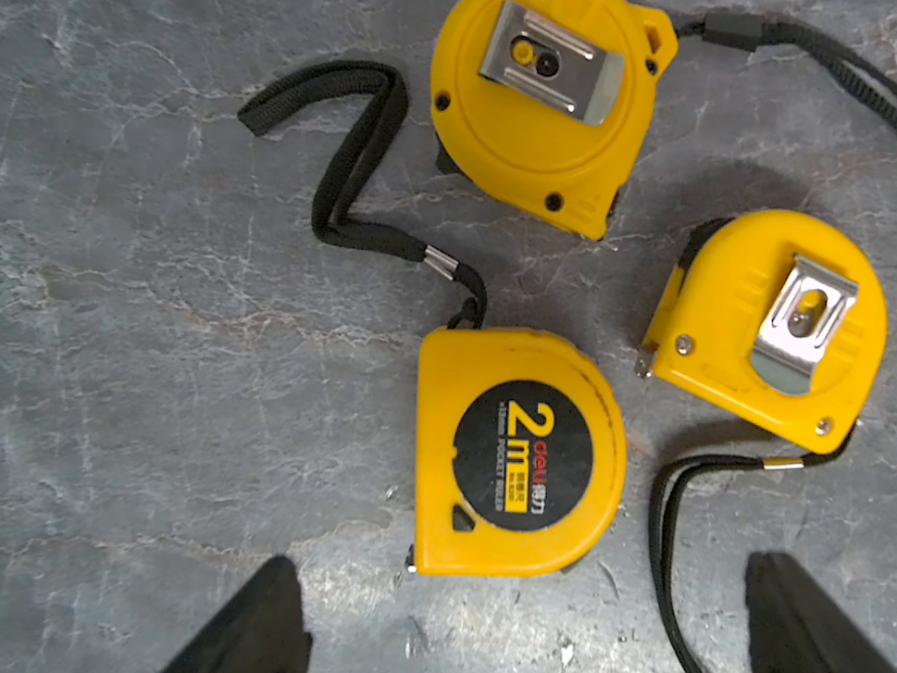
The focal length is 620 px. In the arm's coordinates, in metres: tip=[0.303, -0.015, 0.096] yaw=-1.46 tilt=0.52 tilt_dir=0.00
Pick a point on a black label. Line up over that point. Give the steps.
Black label: pixel (524, 453)
Spot straight below the gripper: (501, 471)
Offset right in the image ≈ 0.005 m
Offset up in the image ≈ 0.003 m
Image right, in the arm's axes = (cos(yaw), sin(yaw)) = (cos(-1.46), sin(-1.46)) = (0.111, -0.994)
Image up, in the arm's axes = (-sin(yaw), cos(yaw)) = (0.994, 0.111)
Move = offset right × image right + offset up × image up = 0.005 × (0.111, -0.994) + 0.003 × (0.994, 0.111) = (0.004, -0.005) m
Goal = tip + move = (0.303, -0.015) + (0.004, -0.005) = (0.307, -0.020) m
Length of the move = √(0.004² + (-0.005)²) = 0.006 m
Lined up before moving (within 0.02 m)? 0.006 < 0.02, so yes
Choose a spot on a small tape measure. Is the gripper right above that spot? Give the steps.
Small tape measure: pixel (554, 56)
Spot straight below the gripper: (501, 471)
Offset right in the image ≈ 0.013 m
Offset up in the image ≈ 0.097 m
Image right, in the arm's axes = (cos(yaw), sin(yaw)) = (cos(-1.46), sin(-1.46)) = (0.111, -0.994)
Image up, in the arm's axes = (-sin(yaw), cos(yaw)) = (0.994, 0.111)
Move = offset right × image right + offset up × image up = 0.013 × (0.111, -0.994) + 0.097 × (0.994, 0.111) = (0.098, -0.002) m
Goal = tip + move = (0.303, -0.015) + (0.098, -0.002) = (0.401, -0.017) m
Length of the move = √(0.098² + (-0.002)²) = 0.098 m
Lined up (within 0.02 m)? 0.098 ≥ 0.02, so no
